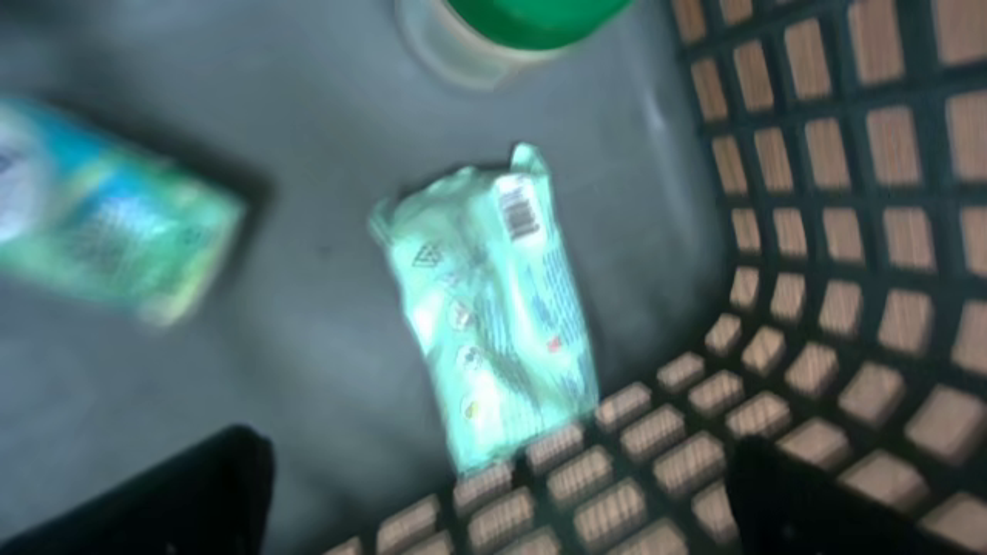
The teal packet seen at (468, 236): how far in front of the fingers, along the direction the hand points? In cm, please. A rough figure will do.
12 centimetres

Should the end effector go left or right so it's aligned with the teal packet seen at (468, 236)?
Left

